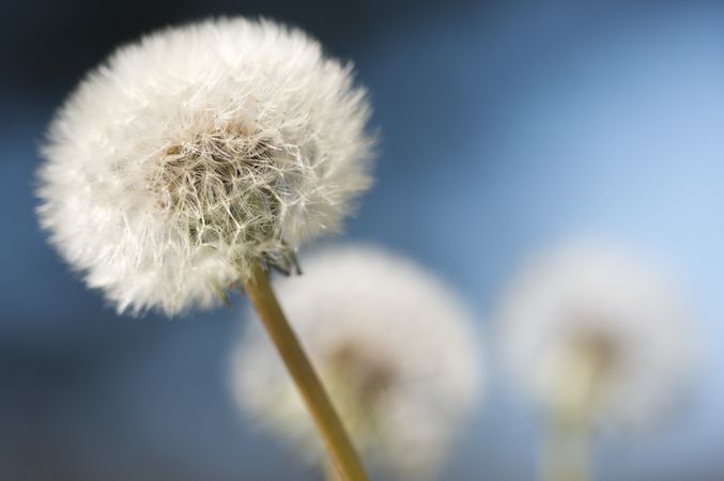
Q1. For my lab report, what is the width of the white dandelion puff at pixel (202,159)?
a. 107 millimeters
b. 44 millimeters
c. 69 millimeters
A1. b. 44 millimeters

